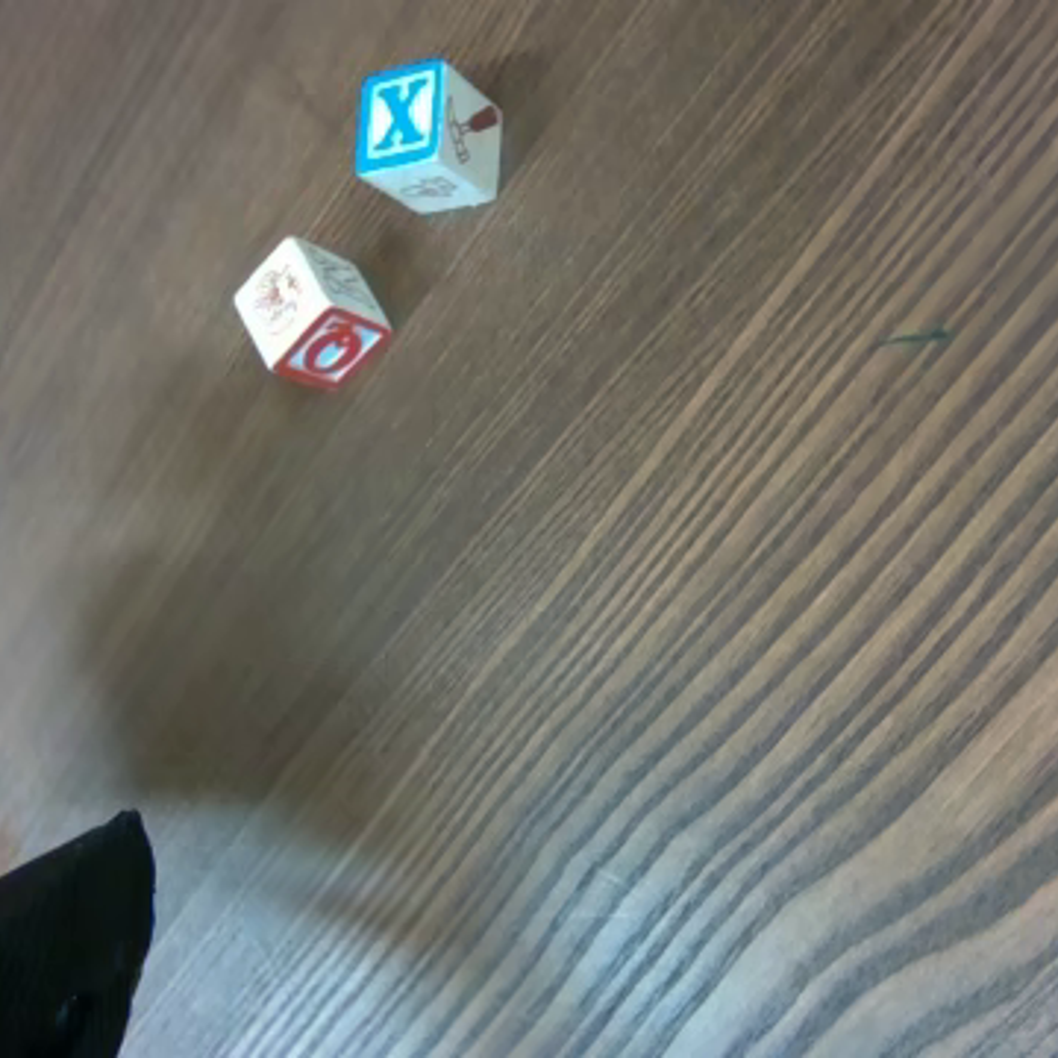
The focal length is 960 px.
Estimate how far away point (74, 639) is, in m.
0.359
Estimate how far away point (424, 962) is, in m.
0.273
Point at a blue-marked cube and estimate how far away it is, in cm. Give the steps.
Position in the image: (427, 116)
Edge pixels: (429, 60), (429, 213)
Span in pixels = 213 - 60 = 153 px
Real span ≈ 4.3 cm
Depth = focal length × real span / span in pixels = 960 × 4.3 / 153 = 27.0 cm
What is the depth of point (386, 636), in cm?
29.0
